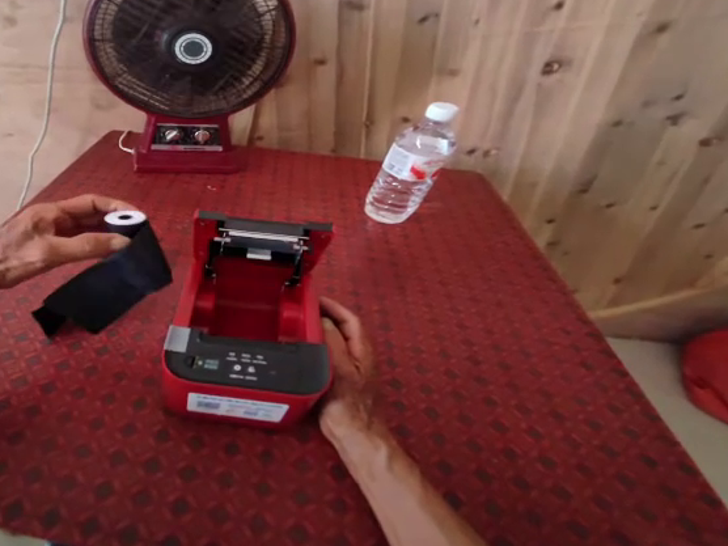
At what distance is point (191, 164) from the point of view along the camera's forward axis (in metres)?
0.633

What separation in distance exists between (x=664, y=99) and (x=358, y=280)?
889 millimetres

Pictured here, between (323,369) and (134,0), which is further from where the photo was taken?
(134,0)

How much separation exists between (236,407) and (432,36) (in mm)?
852

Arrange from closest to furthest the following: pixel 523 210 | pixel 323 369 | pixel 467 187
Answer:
pixel 323 369
pixel 467 187
pixel 523 210

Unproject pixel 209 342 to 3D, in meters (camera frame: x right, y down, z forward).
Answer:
(-0.113, 0.071, 0.319)

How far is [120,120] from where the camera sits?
2.459 ft

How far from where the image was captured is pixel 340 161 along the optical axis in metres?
0.779

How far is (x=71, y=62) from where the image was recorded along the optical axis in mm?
633

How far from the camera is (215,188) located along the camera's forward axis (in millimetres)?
609

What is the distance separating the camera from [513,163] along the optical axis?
1.055 meters

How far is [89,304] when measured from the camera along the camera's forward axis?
27.8 cm

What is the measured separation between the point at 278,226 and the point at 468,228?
0.412 metres

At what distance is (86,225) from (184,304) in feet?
0.401

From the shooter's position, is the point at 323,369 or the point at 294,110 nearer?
the point at 323,369

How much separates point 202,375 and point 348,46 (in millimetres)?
788

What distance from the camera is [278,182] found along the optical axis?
2.187 ft

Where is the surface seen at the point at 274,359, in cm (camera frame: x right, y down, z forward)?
(-6.6, 8.3, 32.8)

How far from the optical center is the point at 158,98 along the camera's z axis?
52.2 cm

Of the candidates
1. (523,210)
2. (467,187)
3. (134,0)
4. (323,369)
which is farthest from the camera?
(523,210)

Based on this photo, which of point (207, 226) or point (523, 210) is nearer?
point (207, 226)

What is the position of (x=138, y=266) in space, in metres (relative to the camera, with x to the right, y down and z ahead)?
(-0.156, 0.000, 0.276)

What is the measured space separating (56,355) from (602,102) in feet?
3.685
